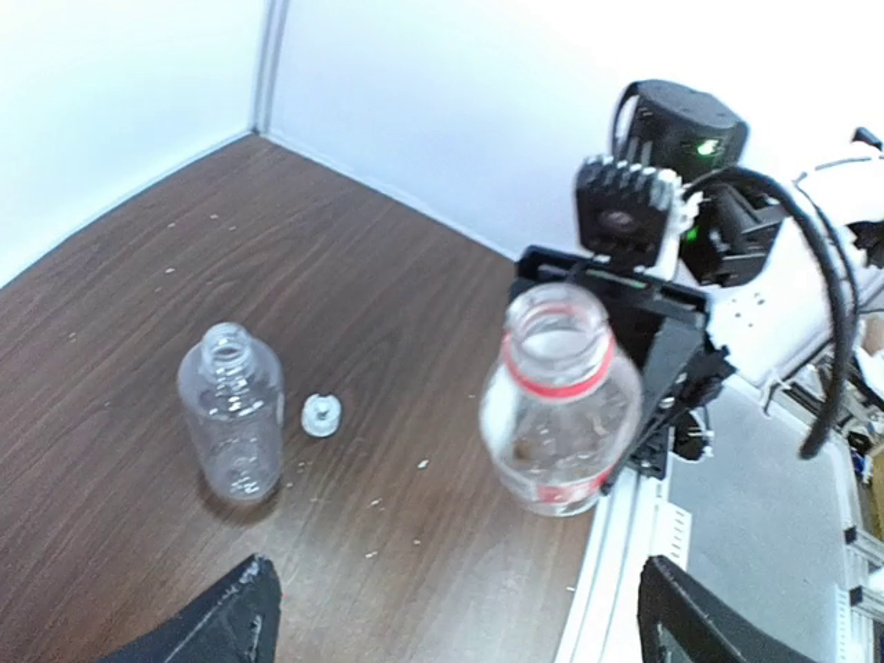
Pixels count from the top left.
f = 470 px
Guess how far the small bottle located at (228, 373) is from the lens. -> 24.1 cm
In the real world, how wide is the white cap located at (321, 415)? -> 3.5 cm
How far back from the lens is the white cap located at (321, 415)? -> 39.5 cm
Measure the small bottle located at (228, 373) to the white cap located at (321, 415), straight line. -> 16.2 cm
